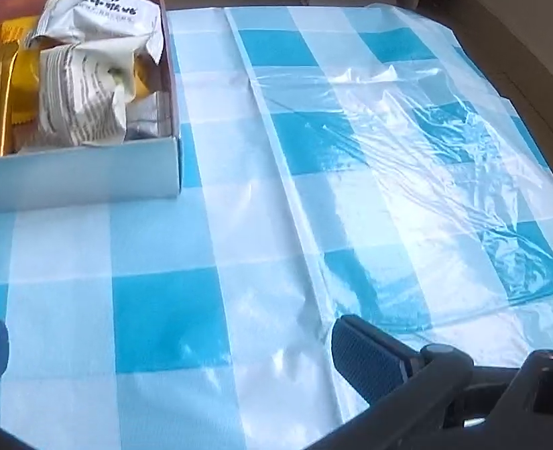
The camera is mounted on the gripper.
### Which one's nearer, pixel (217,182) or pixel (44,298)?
Pixel (44,298)

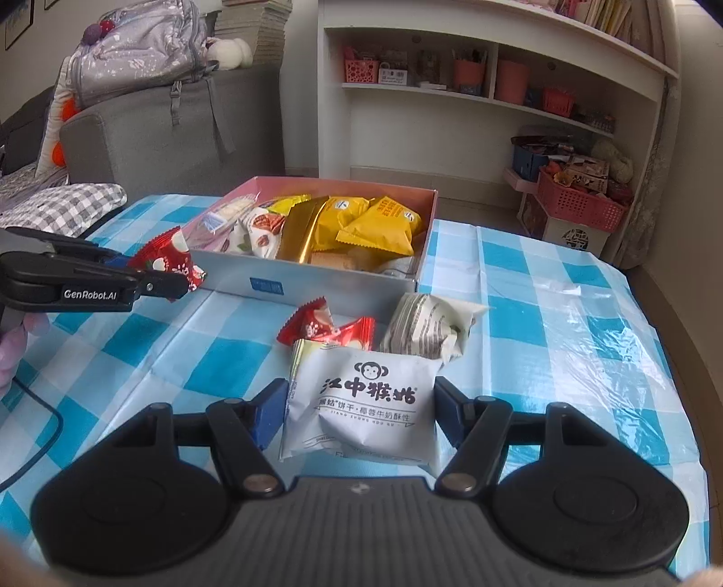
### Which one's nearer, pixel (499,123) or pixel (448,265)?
Pixel (448,265)

